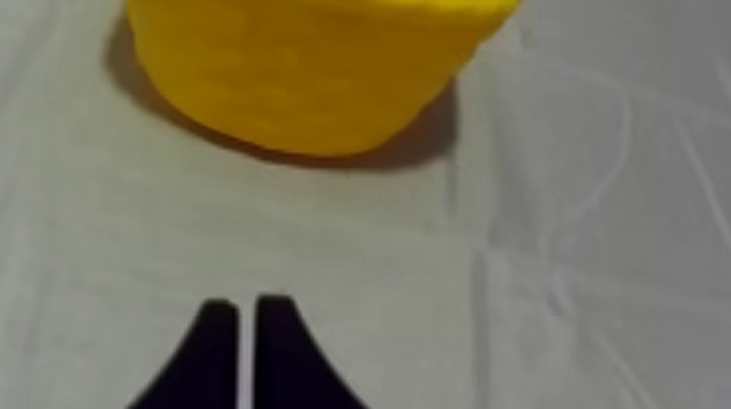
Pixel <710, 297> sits 39.3 cm from the camera.
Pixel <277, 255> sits 32.5 cm from the camera.
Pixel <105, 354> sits 27.1 cm from the camera.
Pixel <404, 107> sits 34.5 cm from the camera.
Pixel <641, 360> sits 34.9 cm from the camera.
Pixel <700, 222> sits 43.1 cm from the camera.
